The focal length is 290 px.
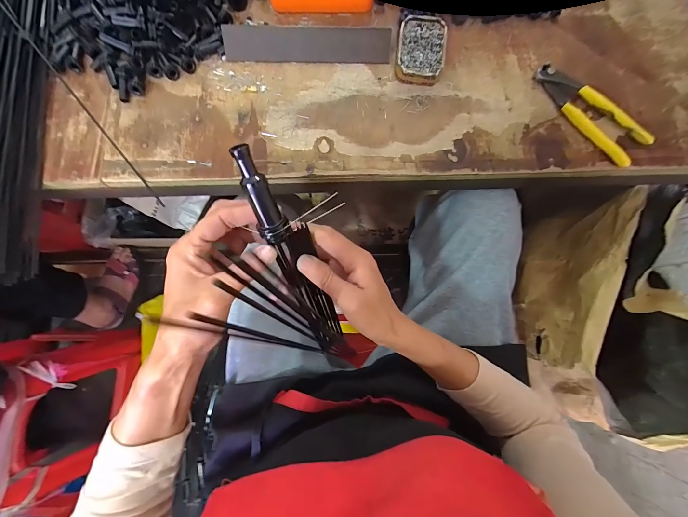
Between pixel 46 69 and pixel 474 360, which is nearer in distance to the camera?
pixel 474 360

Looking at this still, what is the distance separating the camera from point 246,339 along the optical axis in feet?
1.389

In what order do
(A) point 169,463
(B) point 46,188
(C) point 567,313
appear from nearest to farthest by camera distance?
(A) point 169,463 → (B) point 46,188 → (C) point 567,313

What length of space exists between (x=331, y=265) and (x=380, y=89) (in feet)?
0.856

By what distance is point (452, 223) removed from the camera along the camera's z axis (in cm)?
43.4

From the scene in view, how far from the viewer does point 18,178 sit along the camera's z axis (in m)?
0.348

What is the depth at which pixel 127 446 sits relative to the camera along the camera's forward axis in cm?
26.0

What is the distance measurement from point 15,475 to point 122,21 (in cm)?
88.2

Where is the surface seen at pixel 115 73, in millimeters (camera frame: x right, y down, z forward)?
(-291, -235, 375)

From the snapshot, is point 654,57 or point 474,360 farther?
point 654,57

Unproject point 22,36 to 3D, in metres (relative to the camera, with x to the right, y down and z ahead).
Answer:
(-0.391, -0.269, 0.358)

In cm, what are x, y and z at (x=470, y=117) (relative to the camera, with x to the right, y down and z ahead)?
(16.6, -18.4, 38.6)

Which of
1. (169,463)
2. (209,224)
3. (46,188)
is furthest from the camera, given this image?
(46,188)

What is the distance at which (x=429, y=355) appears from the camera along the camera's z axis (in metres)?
0.301

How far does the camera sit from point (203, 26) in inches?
15.12

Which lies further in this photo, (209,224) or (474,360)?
(474,360)

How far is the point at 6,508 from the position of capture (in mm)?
611

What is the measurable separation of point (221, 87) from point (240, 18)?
110mm

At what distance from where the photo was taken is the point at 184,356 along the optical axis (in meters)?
0.238

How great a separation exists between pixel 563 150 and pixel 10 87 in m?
0.685

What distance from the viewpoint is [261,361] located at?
16.37 inches

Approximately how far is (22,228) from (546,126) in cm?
65.4

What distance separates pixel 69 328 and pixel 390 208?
4.131 feet
